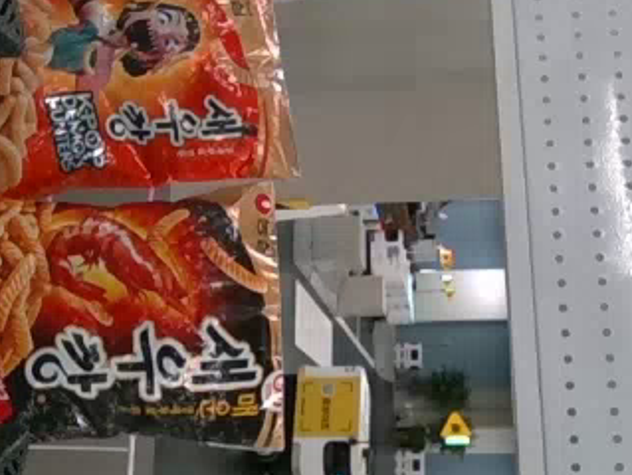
Note to self: check how much farther pixel (x=298, y=412) is from the camera than pixel (x=339, y=119).
A) 5088 mm B) 8773 mm C) 2951 mm D) 1711 mm
C
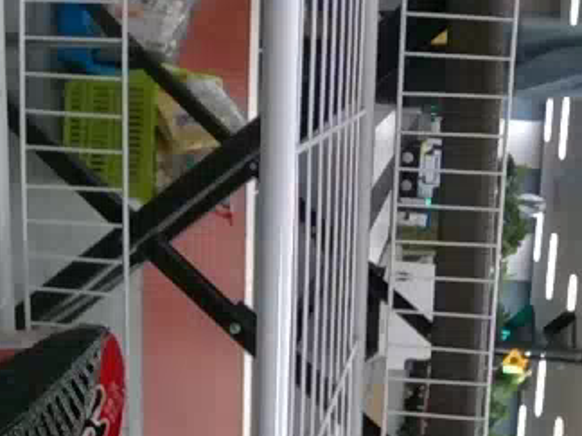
Note to self: check how much farther pixel (x=153, y=214) is from the camera than pixel (x=444, y=298).
A) 41 mm B) 118 mm C) 199 mm D) 70 mm
C
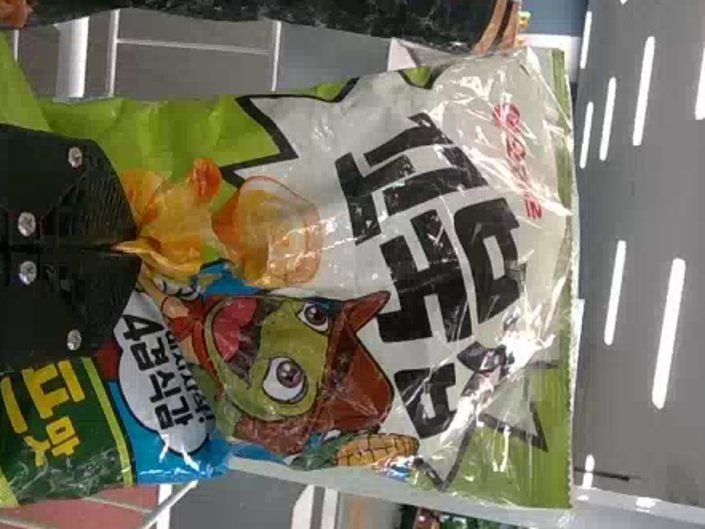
Note to self: check how much farther pixel (x=200, y=19) is from the camera than pixel (x=26, y=0).
A) 11 mm B) 51 mm C) 19 mm D) 31 mm
B
